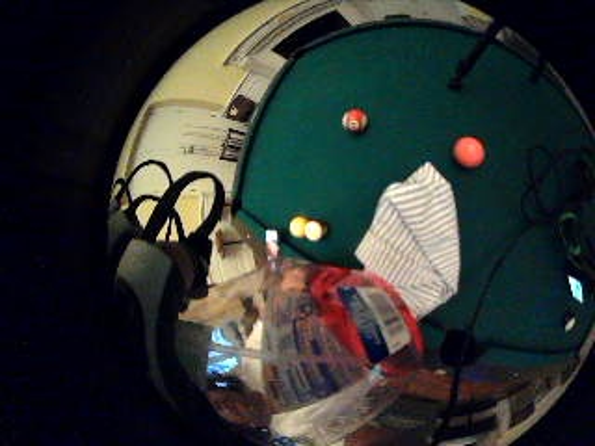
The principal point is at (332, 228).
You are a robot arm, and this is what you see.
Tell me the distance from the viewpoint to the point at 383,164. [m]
0.287m
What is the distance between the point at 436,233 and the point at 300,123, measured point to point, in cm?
55.1cm
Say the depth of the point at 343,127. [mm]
338mm
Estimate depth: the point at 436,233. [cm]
18.8cm
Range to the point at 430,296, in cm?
21.6cm
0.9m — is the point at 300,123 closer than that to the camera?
Yes
